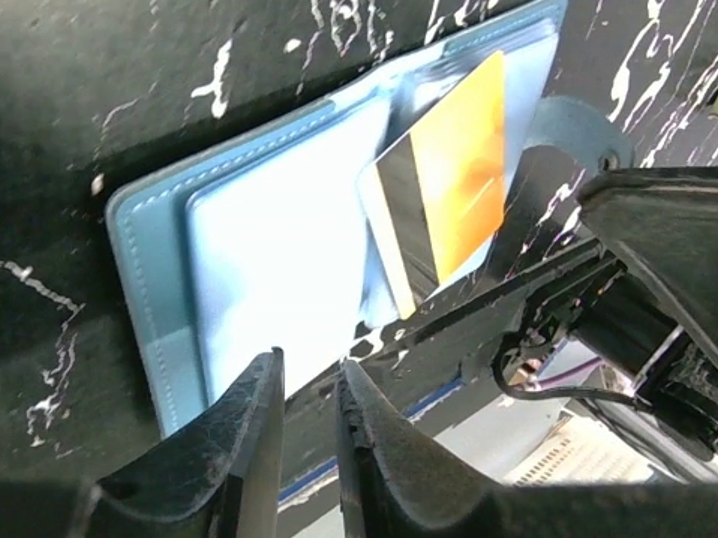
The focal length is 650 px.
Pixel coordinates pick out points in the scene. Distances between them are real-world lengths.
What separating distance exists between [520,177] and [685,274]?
3.81 inches

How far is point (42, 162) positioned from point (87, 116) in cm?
1.2

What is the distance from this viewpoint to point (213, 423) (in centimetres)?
9.8

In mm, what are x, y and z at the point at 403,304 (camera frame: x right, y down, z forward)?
(15, 13, 227)

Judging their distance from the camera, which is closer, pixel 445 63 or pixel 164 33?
pixel 164 33

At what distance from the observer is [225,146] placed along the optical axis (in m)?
0.137

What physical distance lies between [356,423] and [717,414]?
36.6cm

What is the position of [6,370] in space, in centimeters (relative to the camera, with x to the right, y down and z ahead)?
(-7.6, 2.2, 13.4)

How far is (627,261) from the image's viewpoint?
18.7cm

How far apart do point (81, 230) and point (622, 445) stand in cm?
83.6

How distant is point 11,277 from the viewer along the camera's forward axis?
121mm

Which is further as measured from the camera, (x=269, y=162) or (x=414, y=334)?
(x=414, y=334)

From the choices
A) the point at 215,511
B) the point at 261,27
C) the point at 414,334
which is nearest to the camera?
the point at 215,511

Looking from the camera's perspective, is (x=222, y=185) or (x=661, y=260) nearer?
(x=222, y=185)

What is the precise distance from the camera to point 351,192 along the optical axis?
0.565 feet

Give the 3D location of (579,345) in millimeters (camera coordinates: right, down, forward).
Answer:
(160, 56, 482)

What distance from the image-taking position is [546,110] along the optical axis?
9.54 inches

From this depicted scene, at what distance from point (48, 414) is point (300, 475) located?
17.3cm

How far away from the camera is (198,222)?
0.138 metres

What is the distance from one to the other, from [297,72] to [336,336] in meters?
0.098

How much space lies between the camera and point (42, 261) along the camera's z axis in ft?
0.408

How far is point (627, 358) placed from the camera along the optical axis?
0.442 metres

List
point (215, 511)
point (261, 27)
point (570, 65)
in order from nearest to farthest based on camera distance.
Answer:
point (215, 511), point (261, 27), point (570, 65)
